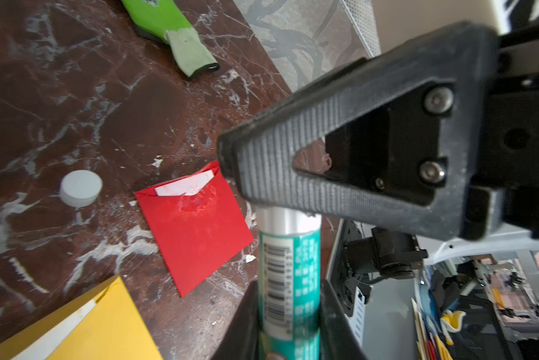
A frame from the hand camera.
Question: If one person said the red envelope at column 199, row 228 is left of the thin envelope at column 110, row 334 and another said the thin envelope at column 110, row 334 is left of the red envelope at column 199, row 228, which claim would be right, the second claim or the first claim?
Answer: the second claim

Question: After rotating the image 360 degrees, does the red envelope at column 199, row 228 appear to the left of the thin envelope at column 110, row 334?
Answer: no

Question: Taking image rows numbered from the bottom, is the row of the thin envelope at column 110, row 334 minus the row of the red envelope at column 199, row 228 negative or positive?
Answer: negative

